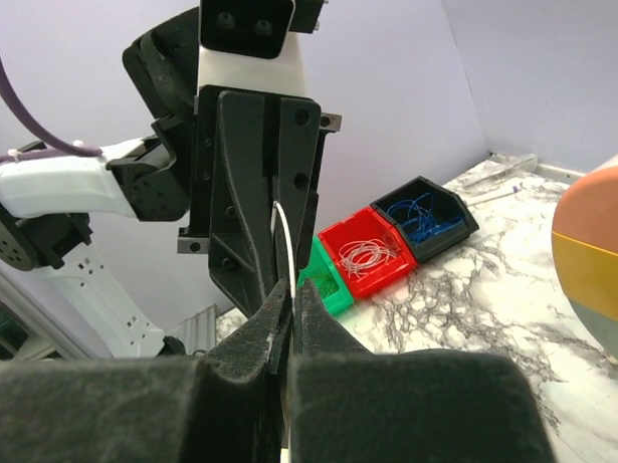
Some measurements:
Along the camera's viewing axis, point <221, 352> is 3.2 inches out.
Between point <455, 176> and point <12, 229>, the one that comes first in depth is point <12, 229>.
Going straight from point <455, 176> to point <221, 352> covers 37.5 inches.
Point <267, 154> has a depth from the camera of 7.7 inches.
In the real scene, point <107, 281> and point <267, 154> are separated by 16.9 inches, point to point.
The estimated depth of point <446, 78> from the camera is 33.7 inches.
